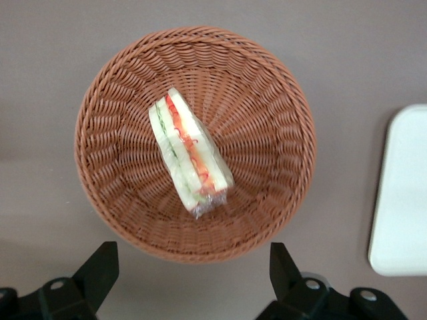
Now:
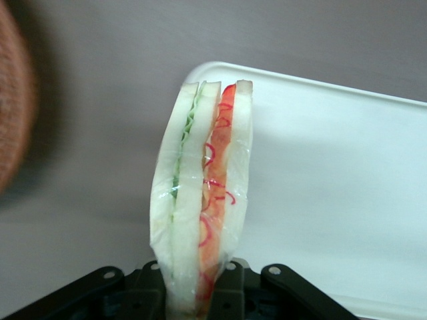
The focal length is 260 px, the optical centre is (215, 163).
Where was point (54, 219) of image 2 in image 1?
[284, 239]
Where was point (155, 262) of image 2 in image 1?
on the gripper
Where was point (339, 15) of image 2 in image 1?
out of view
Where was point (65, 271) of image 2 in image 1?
hidden
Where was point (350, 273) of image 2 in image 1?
out of view
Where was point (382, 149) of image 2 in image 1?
out of view
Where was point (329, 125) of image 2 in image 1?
out of view
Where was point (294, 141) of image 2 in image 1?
out of view
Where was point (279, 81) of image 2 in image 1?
out of view
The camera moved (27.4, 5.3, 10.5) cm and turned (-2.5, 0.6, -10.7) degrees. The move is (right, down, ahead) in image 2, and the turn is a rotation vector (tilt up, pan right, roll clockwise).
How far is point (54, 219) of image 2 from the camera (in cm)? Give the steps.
In image 1: (284, 239)
Lens distortion: small
Without the rotation = (284, 239) rotated by (2.5, -0.6, 10.7) degrees = (266, 238)
Disparity in x = 266 - 54 = 212 px
Pixels from centre = 266 - 215 = 51 px
Depth = (focal length × move right - pixels from centre × move ahead) / disparity = (260 × 27.4 - 51 × 10.5) / 212 = (7124 - 535.5) / 212 = 6588.5 / 212 = 31.1 cm
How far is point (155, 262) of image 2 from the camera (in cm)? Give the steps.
In image 1: it moves with the camera, so can't triangulate
Estimated depth ≈ 12.2 cm
